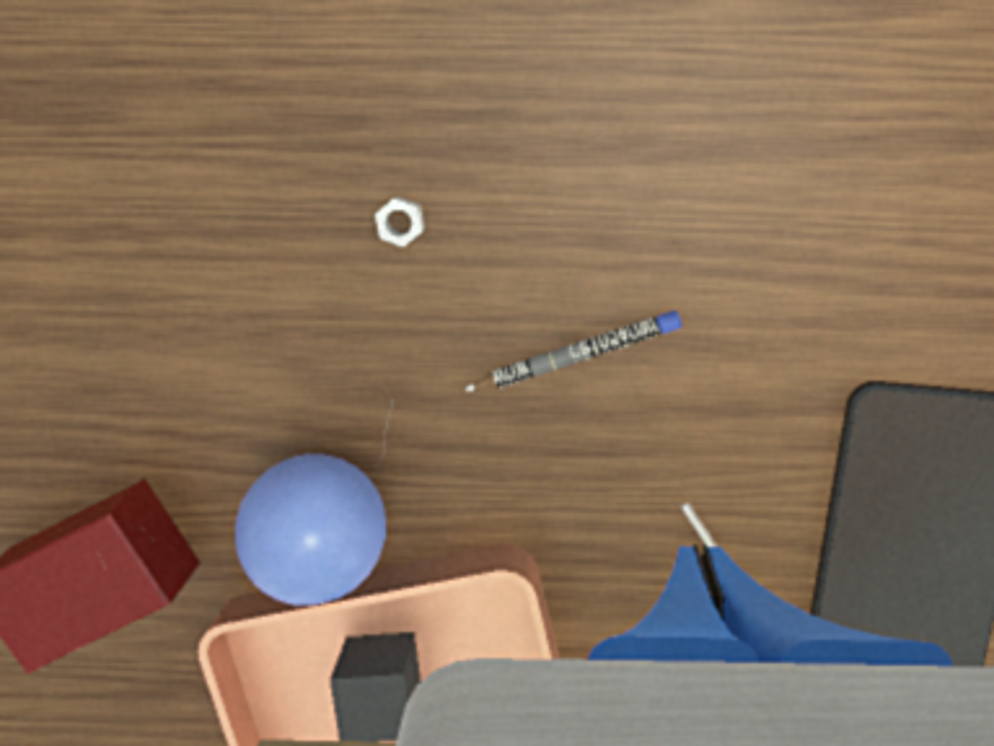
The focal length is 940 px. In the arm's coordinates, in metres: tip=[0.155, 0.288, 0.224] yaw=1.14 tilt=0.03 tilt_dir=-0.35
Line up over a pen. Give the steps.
Pen: at (581, 350)
Going straight down, the gripper lands at: (611, 274)
Gap right in the picture ≈ -0.011 m
Gap up in the picture ≈ -0.028 m
Picture right, in the arm's axes = (cos(yaw), sin(yaw)) = (cos(1.14), sin(1.14)) = (0.418, 0.909)
Picture up, in the arm's axes = (-sin(yaw), cos(yaw)) = (-0.909, 0.418)
Move = gap right · picture right + gap up · picture up = -0.011 · (0.418, 0.909) + (-0.028) · (-0.909, 0.418) = (0.021, -0.022) m
Target = tip + move = (0.155, 0.288) + (0.021, -0.022) = (0.176, 0.266) m
Length of the move = √(0.021² + (-0.022)²) = 0.030 m
Lined up before moving (within 0.02 m)? 0.030 ≥ 0.02, so no
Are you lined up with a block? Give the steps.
Block: at (374, 685)
Going straight down, the gripper lands at: (611, 274)
Gap right in the picture ≈ -0.092 m
Gap up in the picture ≈ -0.162 m
Picture right, in the arm's axes = (cos(yaw), sin(yaw)) = (cos(1.14), sin(1.14)) = (0.418, 0.909)
Picture up, in the arm's axes = (-sin(yaw), cos(yaw)) = (-0.909, 0.418)
Move = gap right · picture right + gap up · picture up = -0.092 · (0.418, 0.909) + (-0.162) · (-0.909, 0.418) = (0.109, -0.151) m
Target = tip + move = (0.155, 0.288) + (0.109, -0.151) = (0.264, 0.137) m
Length of the move = √(0.109² + (-0.151)²) = 0.186 m
Lined up (within 0.02 m)? 0.186 ≥ 0.02, so no
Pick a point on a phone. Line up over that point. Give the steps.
Phone: at (925, 514)
Going straight down, the gripper lands at: (611, 274)
Gap right in the picture ≈ 0.131 m
Gap up in the picture ≈ -0.095 m
Picture right, in the arm's axes = (cos(yaw), sin(yaw)) = (cos(1.14), sin(1.14)) = (0.418, 0.909)
Picture up, in the arm's axes = (-sin(yaw), cos(yaw)) = (-0.909, 0.418)
Move = gap right · picture right + gap up · picture up = 0.131 · (0.418, 0.909) + (-0.095) · (-0.909, 0.418) = (0.141, 0.079) m
Target = tip + move = (0.155, 0.288) + (0.141, 0.079) = (0.296, 0.367) m
Length of the move = √(0.141² + 0.079²) = 0.162 m
Lined up before moving (within 0.02 m)? 0.162 ≥ 0.02, so no
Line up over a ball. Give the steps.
Ball: at (309, 529)
Going straight down, the gripper lands at: (611, 274)
Gap right in the picture ≈ -0.109 m
Gap up in the picture ≈ -0.084 m
Picture right, in the arm's axes = (cos(yaw), sin(yaw)) = (cos(1.14), sin(1.14)) = (0.418, 0.909)
Picture up, in the arm's axes = (-sin(yaw), cos(yaw)) = (-0.909, 0.418)
Move = gap right · picture right + gap up · picture up = -0.109 · (0.418, 0.909) + (-0.084) · (-0.909, 0.418) = (0.031, -0.134) m
Target = tip + move = (0.155, 0.288) + (0.031, -0.134) = (0.186, 0.154) m
Length of the move = √(0.031² + (-0.134)²) = 0.138 m
Lined up before moving (within 0.02 m)? 0.138 ≥ 0.02, so no
